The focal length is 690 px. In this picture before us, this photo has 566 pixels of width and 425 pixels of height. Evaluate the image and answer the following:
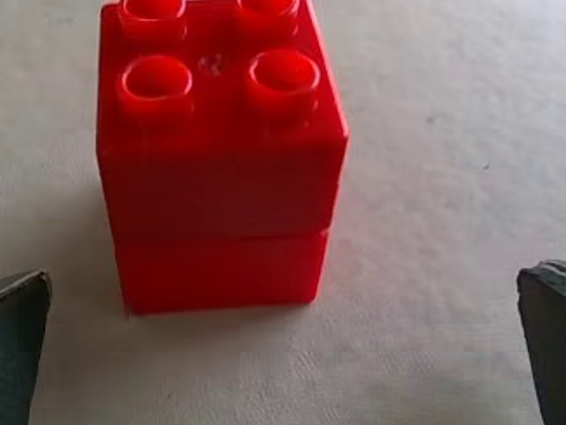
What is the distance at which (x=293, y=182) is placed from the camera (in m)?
0.09

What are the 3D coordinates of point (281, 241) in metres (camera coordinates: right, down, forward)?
(0.000, 0.004, 0.100)

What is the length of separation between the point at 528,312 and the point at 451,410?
0.83 inches

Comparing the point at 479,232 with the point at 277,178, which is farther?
the point at 479,232

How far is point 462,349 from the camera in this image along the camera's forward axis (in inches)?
4.42

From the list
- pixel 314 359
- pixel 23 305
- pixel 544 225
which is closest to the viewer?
pixel 23 305

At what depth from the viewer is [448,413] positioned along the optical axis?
104mm

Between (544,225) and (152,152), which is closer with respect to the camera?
(152,152)

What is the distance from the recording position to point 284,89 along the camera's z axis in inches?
3.64

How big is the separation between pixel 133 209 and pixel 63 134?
0.05m

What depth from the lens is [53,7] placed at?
0.537 feet

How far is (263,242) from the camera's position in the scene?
3.92 inches

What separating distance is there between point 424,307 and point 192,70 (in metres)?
0.05

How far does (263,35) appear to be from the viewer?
3.93 inches

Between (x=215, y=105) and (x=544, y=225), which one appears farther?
(x=544, y=225)

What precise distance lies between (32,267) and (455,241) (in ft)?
0.24

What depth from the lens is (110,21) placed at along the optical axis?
0.330 feet

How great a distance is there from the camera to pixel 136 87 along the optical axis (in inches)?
3.55

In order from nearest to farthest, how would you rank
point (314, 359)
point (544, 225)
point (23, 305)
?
1. point (23, 305)
2. point (314, 359)
3. point (544, 225)

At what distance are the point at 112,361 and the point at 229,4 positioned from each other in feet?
0.19

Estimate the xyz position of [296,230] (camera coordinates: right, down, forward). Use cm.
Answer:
(0.2, 0.3, 9.9)

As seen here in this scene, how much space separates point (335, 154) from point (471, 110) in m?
0.07

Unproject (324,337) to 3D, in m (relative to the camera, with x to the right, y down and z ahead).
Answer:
(0.006, 0.020, 0.111)
